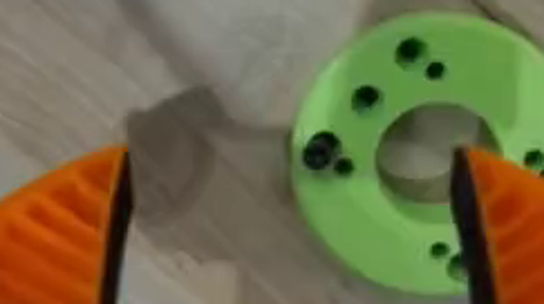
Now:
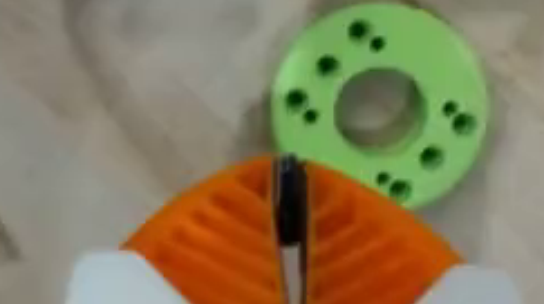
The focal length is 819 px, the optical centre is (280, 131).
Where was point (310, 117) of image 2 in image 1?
[343, 168]
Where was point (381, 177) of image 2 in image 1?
[438, 248]
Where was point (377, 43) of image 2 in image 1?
[435, 70]
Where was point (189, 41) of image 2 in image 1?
[192, 63]
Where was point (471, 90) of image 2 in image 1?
out of view
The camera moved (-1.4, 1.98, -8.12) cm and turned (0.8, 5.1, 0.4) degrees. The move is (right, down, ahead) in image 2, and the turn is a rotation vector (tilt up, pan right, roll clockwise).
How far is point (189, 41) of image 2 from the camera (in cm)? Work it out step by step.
In image 1: (192, 63)
Lens distortion: small
With the camera's turn undone = (192, 63) rotated by (-0.8, -5.1, -0.4) degrees = (117, 75)
Shift in x = 117 - 189 = -72 px
Pixels from centre = 117 - 280 = -163 px
Depth = (focal length × move right - pixels from centre × move ahead) / shift = (819 × (-1.4) - (-163) × (-8.12)) / (-72) = (-1146.6 - 1323.56) / (-72) = -2470.16 / (-72) = 34.3 cm
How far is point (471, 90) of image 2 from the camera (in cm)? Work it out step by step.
In image 1: out of view, so can't triangulate
Depth ≈ 33.0 cm
